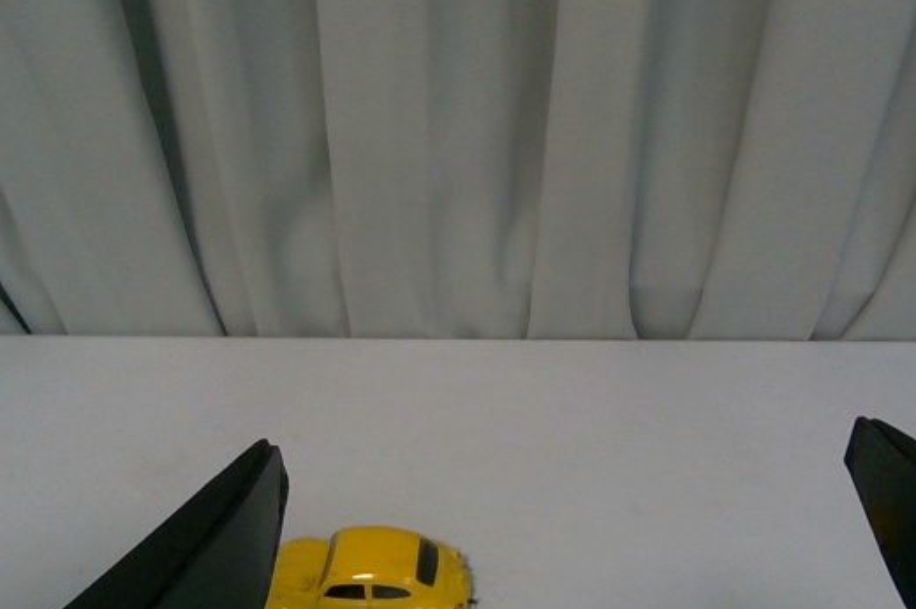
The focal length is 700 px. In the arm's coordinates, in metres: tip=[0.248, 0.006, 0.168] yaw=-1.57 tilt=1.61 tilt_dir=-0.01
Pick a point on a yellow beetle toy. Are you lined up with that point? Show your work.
Yellow beetle toy: at (369, 583)
Spot straight below the gripper: below the image
Error right in the image ≈ -0.064 m
Error up in the image ≈ 0.152 m
Image right, in the arm's axes = (cos(yaw), sin(yaw)) = (cos(-1.57), sin(-1.57)) = (0.001, -1.000)
Image up, in the arm's axes = (-sin(yaw), cos(yaw)) = (1.000, 0.001)
Move = error right × image right + error up × image up = -0.064 × (0.001, -1.000) + 0.152 × (1.000, 0.001) = (0.152, 0.064) m
Target = tip + move = (0.248, 0.006) + (0.152, 0.064) = (0.400, 0.070) m
Length of the move = √(0.152² + 0.064²) = 0.165 m
Lined up (within 0.02 m)? 0.165 ≥ 0.02, so no
